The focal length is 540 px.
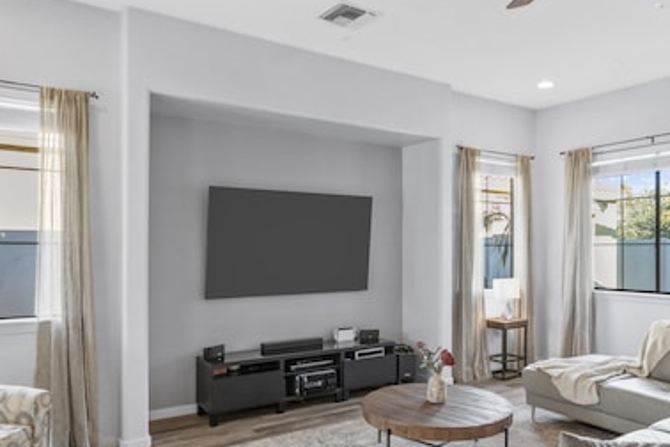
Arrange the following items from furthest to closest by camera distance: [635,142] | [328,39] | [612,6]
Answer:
[635,142] → [328,39] → [612,6]

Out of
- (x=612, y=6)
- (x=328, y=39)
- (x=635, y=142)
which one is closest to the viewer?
(x=612, y=6)

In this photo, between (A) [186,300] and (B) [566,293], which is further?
(B) [566,293]

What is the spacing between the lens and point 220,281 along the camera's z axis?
485 cm

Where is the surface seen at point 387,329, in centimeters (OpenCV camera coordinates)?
(58, 115, 582)

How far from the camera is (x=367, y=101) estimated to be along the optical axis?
5036mm

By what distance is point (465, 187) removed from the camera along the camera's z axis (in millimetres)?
5798

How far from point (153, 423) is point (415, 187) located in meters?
3.37

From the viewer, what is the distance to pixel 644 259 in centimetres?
548

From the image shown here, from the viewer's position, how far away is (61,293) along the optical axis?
12.3 feet

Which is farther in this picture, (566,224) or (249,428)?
(566,224)

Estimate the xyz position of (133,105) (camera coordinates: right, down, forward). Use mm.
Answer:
(-1393, -807, 3977)

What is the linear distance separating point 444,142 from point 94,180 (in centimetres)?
322

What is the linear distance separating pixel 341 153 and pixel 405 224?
105 cm

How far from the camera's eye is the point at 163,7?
403cm

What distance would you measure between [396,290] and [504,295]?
1177 millimetres

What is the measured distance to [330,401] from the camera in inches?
196

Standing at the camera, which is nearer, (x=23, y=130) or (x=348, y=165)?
(x=23, y=130)

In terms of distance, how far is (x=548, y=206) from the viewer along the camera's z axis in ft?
20.9

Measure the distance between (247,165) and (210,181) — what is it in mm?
384

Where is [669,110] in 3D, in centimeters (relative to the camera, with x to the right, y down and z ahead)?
(326, -108, 524)

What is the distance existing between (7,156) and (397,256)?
364 cm

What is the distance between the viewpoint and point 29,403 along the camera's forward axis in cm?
298
